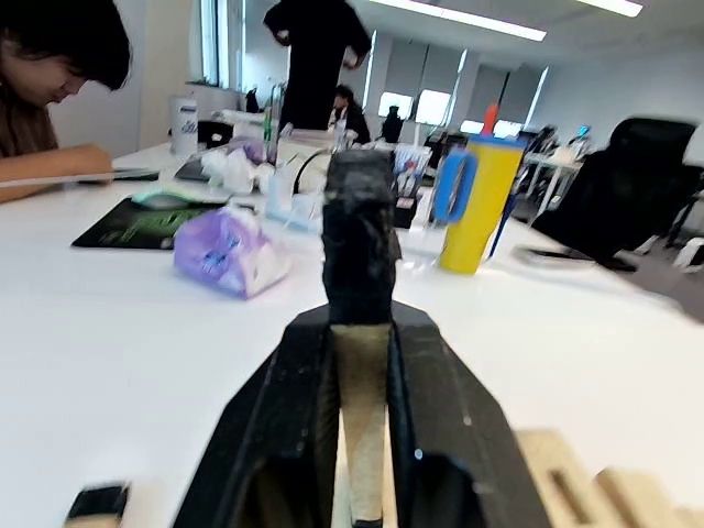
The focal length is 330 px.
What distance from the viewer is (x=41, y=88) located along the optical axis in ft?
2.01

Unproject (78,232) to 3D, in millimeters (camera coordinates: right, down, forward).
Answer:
(-406, -79, 482)

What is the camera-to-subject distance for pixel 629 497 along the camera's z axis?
215mm

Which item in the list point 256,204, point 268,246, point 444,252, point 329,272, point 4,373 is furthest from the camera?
point 256,204

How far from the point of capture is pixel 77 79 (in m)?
0.63

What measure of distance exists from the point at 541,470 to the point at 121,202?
0.74 m

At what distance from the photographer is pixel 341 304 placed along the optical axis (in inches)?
2.85

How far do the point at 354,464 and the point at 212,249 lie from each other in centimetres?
35.7

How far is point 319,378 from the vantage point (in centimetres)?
6.2

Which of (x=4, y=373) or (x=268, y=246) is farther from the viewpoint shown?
(x=268, y=246)

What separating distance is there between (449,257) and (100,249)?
51.5cm

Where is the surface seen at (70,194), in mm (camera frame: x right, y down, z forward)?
(-534, -173, 617)

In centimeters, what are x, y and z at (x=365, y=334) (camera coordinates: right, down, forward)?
(0.2, 1.1, 7.7)

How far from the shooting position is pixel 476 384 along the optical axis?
0.06 m

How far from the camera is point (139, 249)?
0.47m

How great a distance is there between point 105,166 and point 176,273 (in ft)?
1.45

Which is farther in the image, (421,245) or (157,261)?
(421,245)

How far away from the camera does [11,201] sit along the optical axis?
54.4cm

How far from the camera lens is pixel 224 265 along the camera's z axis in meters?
0.39

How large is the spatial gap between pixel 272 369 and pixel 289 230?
0.59m

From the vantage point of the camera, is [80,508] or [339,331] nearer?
[339,331]

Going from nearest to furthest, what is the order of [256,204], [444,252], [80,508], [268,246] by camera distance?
[80,508] < [268,246] < [444,252] < [256,204]
